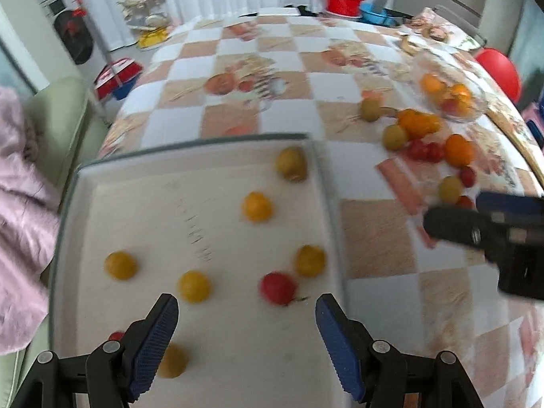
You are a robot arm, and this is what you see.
One statement says the brownish round fruit at (121, 265) is right of the image centre; another says it is left. Which should be rejected, the first or the second?

The first

Which should a helper touch first if told to work through the objects from right to left in this photo, the brownish round fruit at (121, 265) or the red cherry tomato at (278, 287)?

The red cherry tomato

